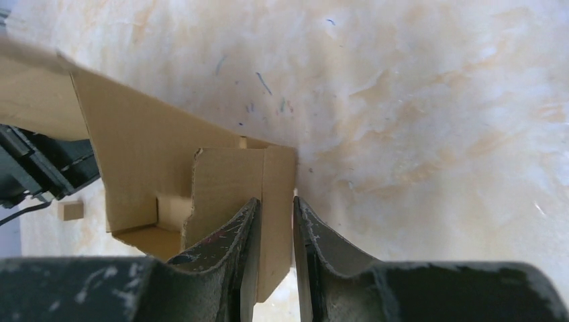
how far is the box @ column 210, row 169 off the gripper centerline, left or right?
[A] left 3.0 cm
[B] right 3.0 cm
[A]
